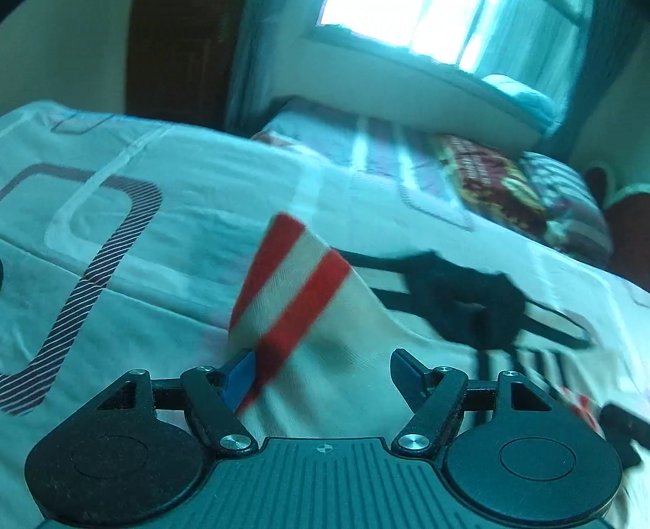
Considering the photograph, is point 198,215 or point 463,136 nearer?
point 198,215

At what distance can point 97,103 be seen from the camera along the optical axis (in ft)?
4.202

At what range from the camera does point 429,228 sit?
0.961ft

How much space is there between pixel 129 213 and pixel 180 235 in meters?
0.064

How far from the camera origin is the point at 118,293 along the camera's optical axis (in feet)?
0.590

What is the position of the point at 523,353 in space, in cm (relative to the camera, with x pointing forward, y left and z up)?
(21.6, -16.9, -6.3)

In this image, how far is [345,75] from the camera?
139.6cm

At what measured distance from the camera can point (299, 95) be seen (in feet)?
4.858

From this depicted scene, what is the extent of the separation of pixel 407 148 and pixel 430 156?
0.422 ft

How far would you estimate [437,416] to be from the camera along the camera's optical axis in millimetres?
71

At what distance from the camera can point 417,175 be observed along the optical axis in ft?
3.701

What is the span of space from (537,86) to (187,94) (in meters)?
3.127

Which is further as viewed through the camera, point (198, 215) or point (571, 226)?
point (571, 226)

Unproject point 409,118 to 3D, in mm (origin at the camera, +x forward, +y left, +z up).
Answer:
(1535, -476, 933)

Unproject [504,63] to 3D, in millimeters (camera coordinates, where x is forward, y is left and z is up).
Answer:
(2000, -1719, 2099)

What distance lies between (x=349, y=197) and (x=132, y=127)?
32.1 centimetres

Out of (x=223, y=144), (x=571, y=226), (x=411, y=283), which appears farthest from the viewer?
(x=571, y=226)

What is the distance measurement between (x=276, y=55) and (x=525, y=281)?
168.4 centimetres

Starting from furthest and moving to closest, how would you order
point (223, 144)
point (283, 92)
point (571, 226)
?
1. point (283, 92)
2. point (571, 226)
3. point (223, 144)

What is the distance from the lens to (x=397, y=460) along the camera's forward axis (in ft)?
0.181

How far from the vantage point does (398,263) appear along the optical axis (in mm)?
244

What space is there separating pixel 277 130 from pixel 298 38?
77.6 centimetres

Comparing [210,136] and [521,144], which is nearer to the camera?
[210,136]
